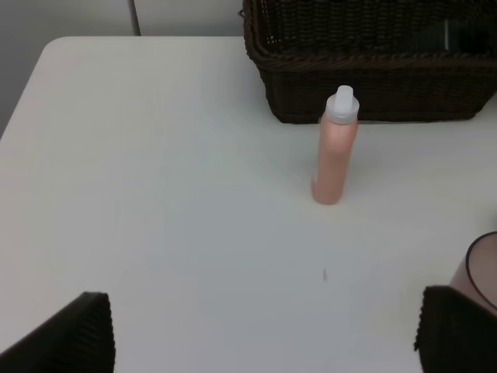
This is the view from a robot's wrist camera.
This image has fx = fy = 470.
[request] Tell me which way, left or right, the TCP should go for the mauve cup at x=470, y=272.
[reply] right
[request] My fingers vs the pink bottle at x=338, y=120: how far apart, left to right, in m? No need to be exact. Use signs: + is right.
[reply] 0.07
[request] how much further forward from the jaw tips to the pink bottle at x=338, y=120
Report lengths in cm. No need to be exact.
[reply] 28
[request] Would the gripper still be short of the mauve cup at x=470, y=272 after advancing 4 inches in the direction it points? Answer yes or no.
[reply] yes
